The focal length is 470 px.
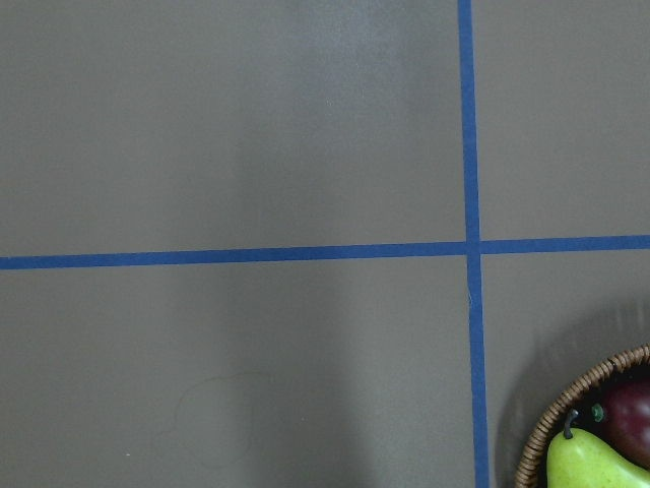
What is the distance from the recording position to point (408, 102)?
35.0 cm

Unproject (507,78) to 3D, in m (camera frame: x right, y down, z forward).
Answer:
(0.134, -0.120, 0.344)

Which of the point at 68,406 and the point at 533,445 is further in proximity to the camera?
the point at 68,406

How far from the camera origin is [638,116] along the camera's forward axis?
1.100 ft

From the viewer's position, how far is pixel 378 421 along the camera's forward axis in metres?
0.349

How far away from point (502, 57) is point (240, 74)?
19.6 cm

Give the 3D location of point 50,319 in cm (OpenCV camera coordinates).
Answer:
(-21.8, 6.1, 37.1)

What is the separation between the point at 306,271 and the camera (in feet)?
1.164

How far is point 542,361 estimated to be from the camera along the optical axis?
339 mm

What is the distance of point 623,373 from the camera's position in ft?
1.028

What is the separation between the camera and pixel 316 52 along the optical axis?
1.169 ft

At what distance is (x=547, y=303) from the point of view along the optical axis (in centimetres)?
33.9

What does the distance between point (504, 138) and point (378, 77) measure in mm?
103

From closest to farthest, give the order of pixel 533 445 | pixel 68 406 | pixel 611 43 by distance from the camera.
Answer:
1. pixel 533 445
2. pixel 611 43
3. pixel 68 406

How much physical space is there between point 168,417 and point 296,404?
10.1cm

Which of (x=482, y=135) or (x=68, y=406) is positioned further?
(x=68, y=406)

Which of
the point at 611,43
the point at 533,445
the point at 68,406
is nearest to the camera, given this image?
the point at 533,445

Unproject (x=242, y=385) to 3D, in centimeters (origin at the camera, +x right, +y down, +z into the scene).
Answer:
(-6.3, 10.9, 35.7)

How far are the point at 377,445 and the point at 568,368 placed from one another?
15.0 cm

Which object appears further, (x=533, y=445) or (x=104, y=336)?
(x=104, y=336)

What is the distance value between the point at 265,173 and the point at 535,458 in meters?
0.275

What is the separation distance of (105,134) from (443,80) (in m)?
0.265

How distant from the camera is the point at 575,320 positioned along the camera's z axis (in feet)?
1.107
